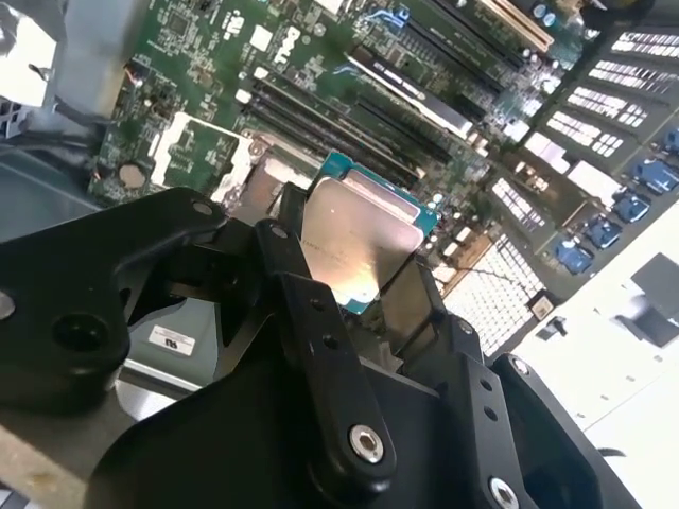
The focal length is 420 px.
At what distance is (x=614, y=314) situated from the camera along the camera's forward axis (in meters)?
0.454

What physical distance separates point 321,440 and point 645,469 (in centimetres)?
77.8

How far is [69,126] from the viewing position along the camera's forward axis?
0.342 meters

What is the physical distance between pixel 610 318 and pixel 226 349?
1.601ft

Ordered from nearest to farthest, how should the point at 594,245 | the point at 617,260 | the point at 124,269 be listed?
the point at 124,269 → the point at 617,260 → the point at 594,245

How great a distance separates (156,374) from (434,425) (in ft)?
0.733

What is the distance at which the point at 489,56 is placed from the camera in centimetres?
30.3

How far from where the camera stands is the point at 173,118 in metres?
0.296

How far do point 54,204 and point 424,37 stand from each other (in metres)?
0.314

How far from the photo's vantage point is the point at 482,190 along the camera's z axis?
35.5cm

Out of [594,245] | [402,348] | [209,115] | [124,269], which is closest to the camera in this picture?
[124,269]

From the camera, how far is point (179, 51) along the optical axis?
30.1cm

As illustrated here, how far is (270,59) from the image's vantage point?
30.5 cm

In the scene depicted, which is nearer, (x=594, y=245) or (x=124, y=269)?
(x=124, y=269)

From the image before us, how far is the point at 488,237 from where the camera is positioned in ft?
1.145

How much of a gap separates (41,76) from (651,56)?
35.8 cm

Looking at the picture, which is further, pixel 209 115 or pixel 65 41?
pixel 209 115

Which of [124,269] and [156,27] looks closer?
[124,269]

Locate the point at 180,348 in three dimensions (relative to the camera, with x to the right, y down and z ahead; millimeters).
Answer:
(-111, 67, 294)

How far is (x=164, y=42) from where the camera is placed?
0.298 m

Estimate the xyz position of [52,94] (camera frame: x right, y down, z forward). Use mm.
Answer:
(-171, -95, 248)

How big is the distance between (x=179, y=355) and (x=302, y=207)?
0.200 metres

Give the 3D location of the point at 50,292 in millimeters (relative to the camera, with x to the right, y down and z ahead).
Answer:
(-45, 6, 64)
